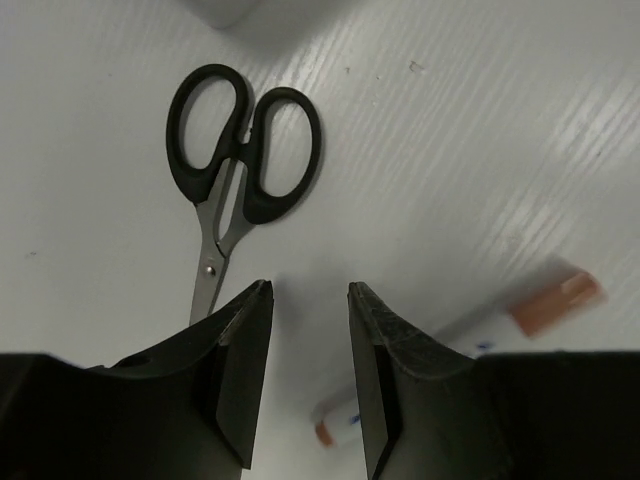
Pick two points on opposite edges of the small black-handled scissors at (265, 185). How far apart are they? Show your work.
Real span: about 5.1 cm
Edge pixels: (185, 196), (312, 179)
Span in the image = sqrt((312 - 185)^2 + (196 - 179)^2) = 128 px
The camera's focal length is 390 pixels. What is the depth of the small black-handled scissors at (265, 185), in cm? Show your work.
Distance from the camera = focal length * real span / span in the image = 390 * 5.1 / 128 = 15.5 cm
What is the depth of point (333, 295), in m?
0.159
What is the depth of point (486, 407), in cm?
3.3
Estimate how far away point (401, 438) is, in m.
0.062
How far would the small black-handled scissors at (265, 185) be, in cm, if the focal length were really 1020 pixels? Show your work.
Distance from the camera = focal length * real span / span in the image = 1020 * 5.1 / 128 = 40.6 cm
